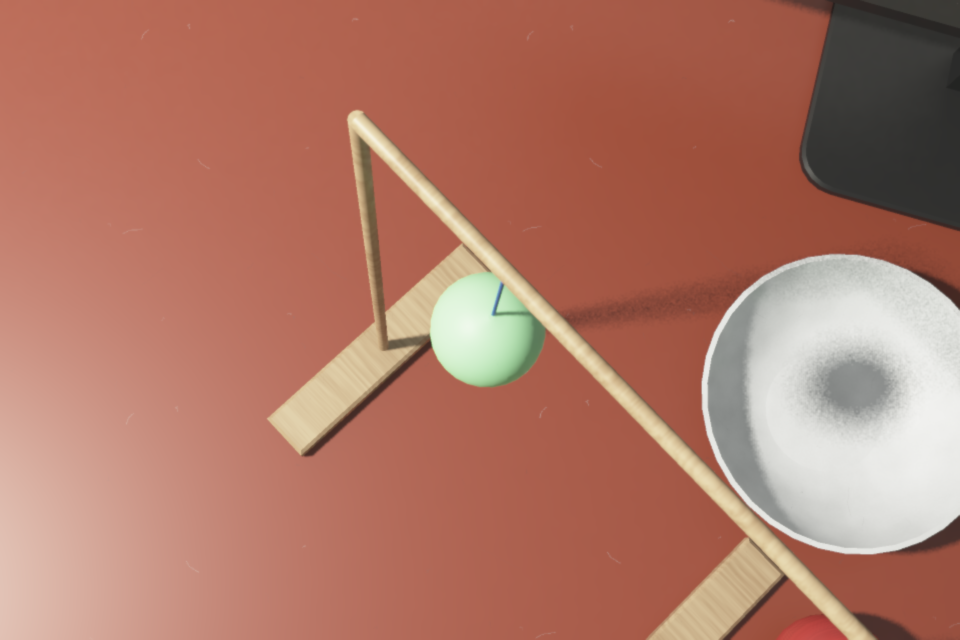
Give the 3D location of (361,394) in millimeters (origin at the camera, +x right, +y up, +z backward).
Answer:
(-71, -45, -730)

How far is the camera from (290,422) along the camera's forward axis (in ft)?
2.377

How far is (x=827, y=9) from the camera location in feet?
2.676

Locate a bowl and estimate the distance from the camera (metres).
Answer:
(840, 403), 0.753 metres

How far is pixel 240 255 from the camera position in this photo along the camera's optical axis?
757 mm

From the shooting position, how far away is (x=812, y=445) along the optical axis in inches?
29.40

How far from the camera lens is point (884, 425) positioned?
75.2 cm

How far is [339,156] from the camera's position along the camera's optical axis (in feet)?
2.542

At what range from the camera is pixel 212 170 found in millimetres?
768

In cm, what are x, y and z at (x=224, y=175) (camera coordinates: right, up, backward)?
(-16.1, 9.1, -76.8)

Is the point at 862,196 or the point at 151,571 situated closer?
the point at 151,571

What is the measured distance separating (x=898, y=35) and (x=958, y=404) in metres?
0.249

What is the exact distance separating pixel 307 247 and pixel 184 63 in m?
0.146

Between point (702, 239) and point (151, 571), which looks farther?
point (702, 239)

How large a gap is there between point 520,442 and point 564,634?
116mm

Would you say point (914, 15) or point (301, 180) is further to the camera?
point (301, 180)

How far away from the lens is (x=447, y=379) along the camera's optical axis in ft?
2.452

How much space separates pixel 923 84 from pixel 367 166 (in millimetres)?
510
